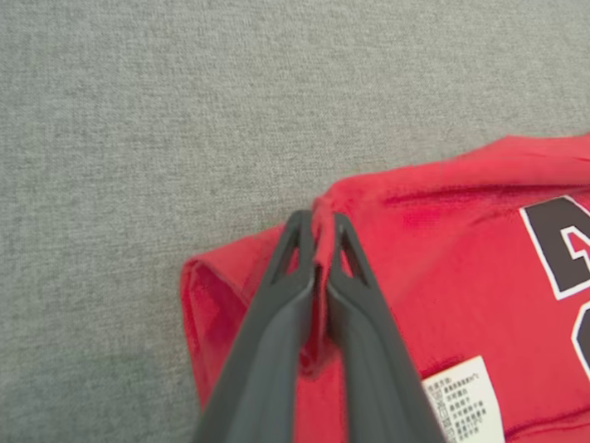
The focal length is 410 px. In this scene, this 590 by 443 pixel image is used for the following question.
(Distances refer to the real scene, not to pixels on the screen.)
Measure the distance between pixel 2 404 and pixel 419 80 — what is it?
0.185 m

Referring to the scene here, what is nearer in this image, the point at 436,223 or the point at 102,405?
the point at 102,405

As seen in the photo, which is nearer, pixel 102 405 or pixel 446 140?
pixel 102 405

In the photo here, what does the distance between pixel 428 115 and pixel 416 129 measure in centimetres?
1.1

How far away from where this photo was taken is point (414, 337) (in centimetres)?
14.0

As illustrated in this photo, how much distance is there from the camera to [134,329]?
119mm

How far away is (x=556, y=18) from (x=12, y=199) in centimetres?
28.0

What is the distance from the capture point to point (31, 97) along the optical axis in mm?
127

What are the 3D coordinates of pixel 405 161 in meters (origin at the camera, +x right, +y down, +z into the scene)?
(0.045, -0.024, 0.163)

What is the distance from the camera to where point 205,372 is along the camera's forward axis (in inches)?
4.63

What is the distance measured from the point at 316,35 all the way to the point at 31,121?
111mm

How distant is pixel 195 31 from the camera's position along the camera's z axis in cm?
15.1

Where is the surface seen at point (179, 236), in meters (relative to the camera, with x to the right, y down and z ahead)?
(-0.036, 0.005, 0.129)

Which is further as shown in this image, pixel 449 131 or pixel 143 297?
pixel 449 131

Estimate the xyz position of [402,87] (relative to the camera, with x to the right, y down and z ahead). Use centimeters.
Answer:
(4.6, -5.8, 17.3)

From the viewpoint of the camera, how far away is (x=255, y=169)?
14.3 centimetres

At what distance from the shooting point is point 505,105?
0.624ft

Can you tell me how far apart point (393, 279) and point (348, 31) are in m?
0.108

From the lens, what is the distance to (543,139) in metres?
0.186

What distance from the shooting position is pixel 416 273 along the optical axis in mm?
145

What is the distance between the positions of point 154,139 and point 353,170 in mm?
72
